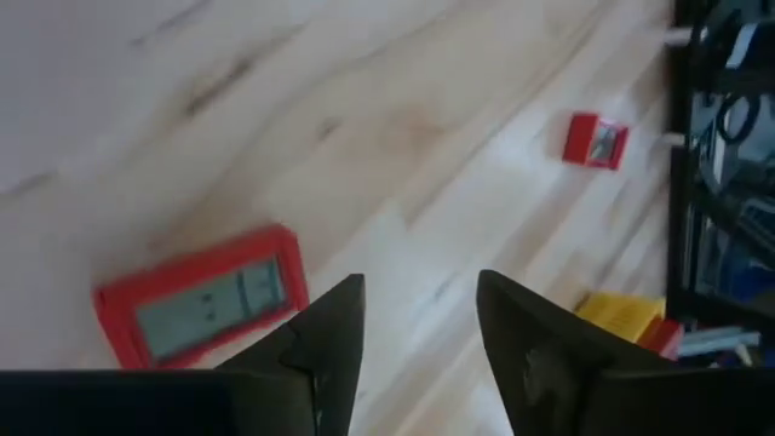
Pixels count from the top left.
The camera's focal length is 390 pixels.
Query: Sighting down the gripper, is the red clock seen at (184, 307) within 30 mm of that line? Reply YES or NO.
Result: NO
